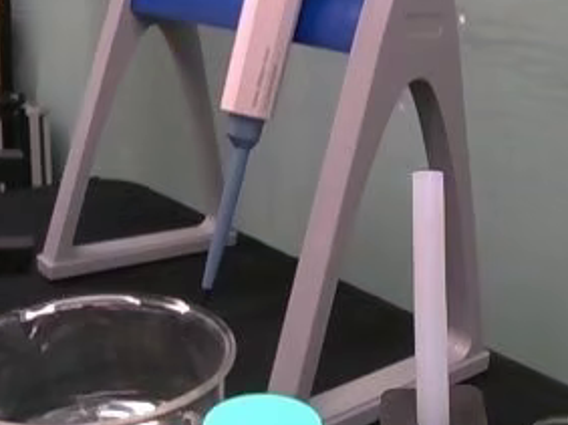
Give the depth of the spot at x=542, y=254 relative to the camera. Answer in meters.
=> Around 0.792 m.
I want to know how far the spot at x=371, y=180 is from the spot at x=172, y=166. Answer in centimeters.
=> Around 50.8 cm.
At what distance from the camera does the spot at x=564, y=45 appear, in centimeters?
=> Around 72.5 cm.
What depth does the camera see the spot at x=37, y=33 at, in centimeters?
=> Around 173.3 cm.
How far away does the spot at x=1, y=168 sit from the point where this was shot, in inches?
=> Around 18.1 in.
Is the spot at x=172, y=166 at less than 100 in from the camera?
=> Yep.
